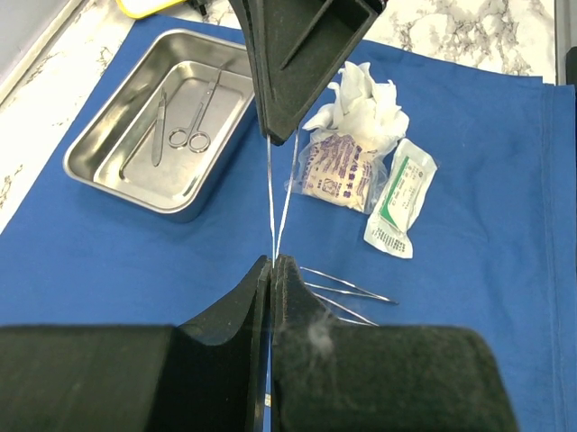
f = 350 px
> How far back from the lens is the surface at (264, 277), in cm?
11.4
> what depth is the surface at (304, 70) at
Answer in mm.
183
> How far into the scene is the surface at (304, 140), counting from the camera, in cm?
42.4
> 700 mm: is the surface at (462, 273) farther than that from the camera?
No
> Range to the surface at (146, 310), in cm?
34.9
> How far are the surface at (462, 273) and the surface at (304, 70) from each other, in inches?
10.8
